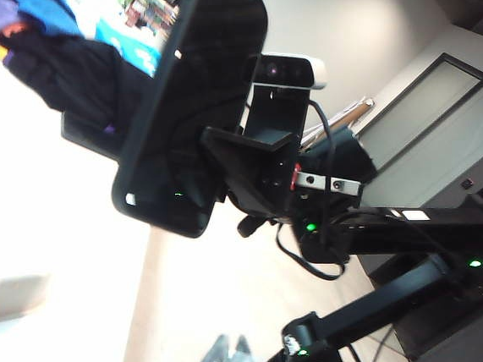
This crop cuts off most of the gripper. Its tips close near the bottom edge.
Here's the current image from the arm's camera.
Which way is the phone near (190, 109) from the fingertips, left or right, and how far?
3.7 cm to the left
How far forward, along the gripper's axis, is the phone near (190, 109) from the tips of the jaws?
15.1 cm
